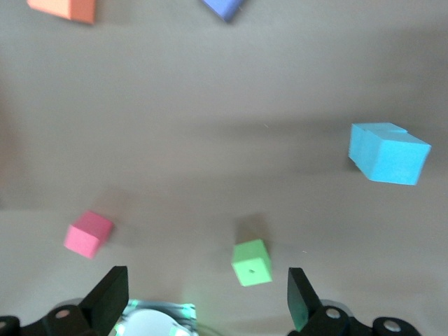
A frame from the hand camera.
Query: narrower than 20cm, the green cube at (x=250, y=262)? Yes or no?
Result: Yes
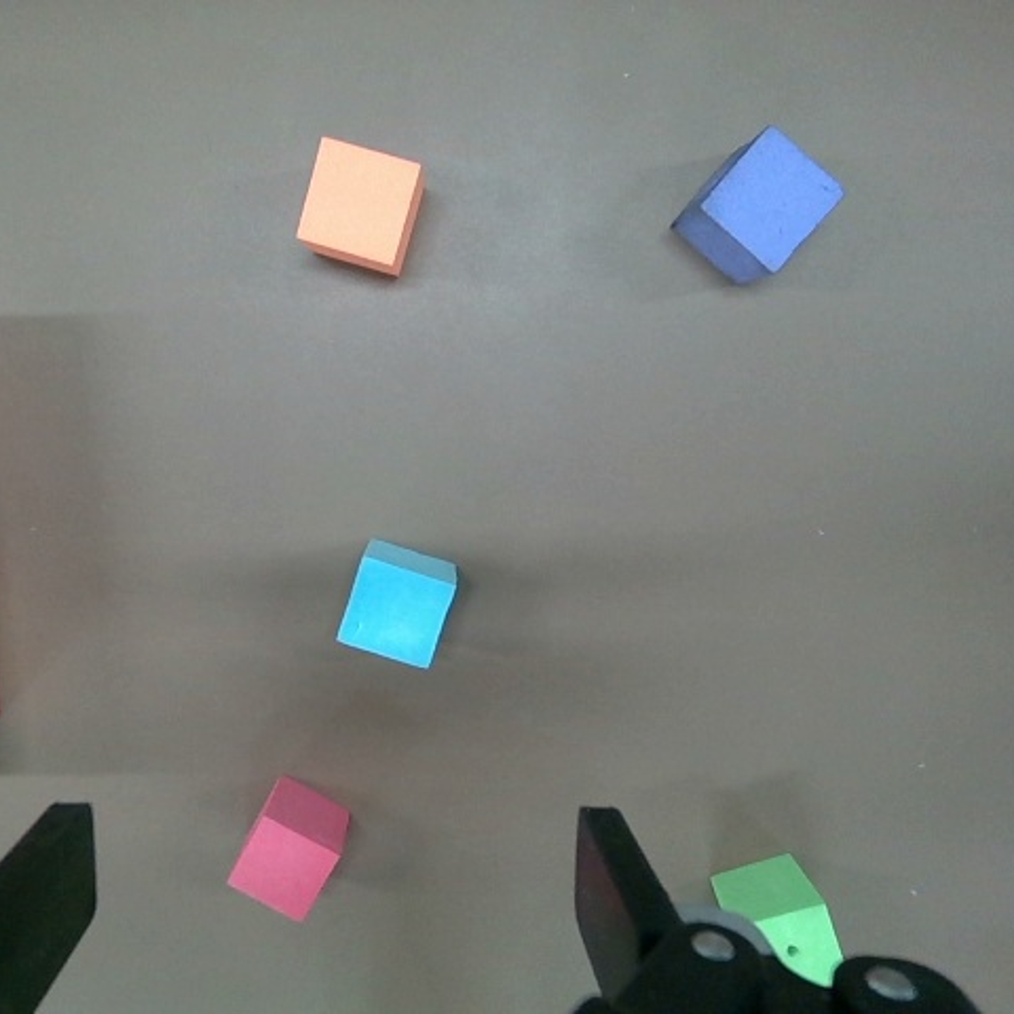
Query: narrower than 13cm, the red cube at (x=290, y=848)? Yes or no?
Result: Yes
